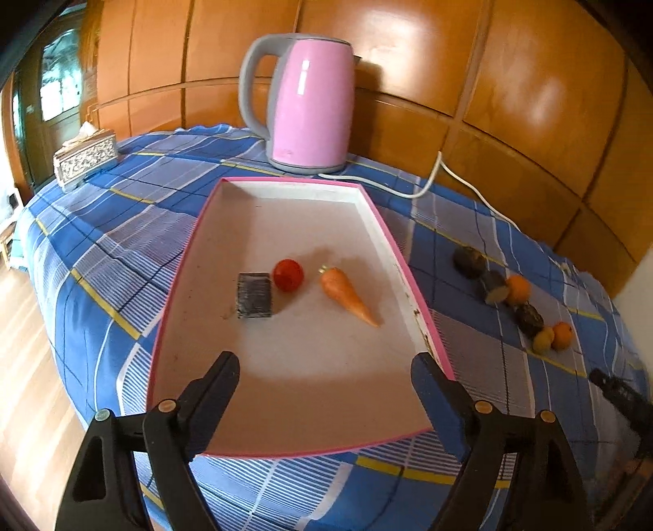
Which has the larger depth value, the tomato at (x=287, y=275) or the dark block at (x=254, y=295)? The tomato.
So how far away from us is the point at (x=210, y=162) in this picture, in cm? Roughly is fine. Around 39 cm.
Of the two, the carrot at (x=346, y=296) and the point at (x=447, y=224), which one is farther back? The point at (x=447, y=224).
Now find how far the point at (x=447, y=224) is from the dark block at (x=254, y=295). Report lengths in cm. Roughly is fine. Around 33 cm.
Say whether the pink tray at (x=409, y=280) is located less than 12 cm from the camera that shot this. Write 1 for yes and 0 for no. 0
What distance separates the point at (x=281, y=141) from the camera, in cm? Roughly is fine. Around 35 cm.
